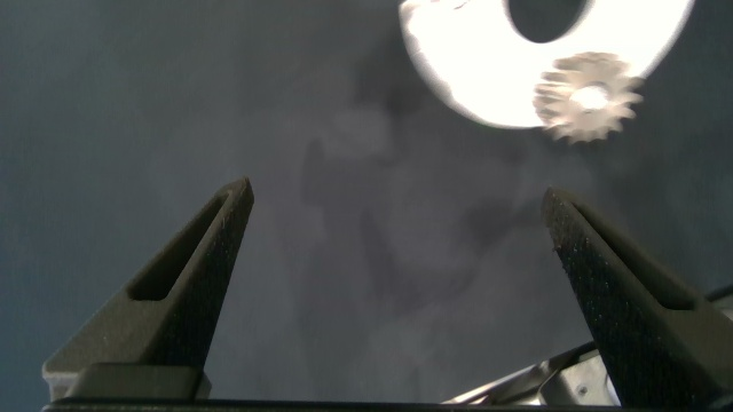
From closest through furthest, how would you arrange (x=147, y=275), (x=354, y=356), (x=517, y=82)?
(x=147, y=275) → (x=517, y=82) → (x=354, y=356)

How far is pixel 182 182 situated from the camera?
242 millimetres

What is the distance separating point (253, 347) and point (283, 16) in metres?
0.236

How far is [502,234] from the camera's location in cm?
24.4

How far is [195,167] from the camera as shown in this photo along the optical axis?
238 millimetres

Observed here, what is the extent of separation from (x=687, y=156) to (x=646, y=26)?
0.274ft

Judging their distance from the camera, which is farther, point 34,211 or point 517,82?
point 34,211

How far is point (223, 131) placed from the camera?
0.748ft

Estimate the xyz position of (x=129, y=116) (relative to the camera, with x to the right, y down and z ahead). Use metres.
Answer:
(-0.146, -0.055, 0.227)

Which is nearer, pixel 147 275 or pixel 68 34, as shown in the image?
pixel 147 275

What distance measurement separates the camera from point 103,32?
0.690ft

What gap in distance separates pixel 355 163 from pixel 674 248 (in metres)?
0.216

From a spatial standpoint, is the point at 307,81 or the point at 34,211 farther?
the point at 34,211

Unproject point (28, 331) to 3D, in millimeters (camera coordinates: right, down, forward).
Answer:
(-270, 101, 295)

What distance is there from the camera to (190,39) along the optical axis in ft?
0.687

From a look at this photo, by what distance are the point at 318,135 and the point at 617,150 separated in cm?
17.9

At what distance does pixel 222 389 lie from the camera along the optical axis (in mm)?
308

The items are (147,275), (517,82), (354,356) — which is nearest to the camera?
(147,275)

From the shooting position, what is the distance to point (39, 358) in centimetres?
30.4

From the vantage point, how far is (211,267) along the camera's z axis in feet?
0.301

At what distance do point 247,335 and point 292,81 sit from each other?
0.193 metres

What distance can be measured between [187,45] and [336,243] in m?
0.149

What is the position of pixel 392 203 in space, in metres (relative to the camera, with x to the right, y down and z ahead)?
(0.017, -0.002, 0.241)
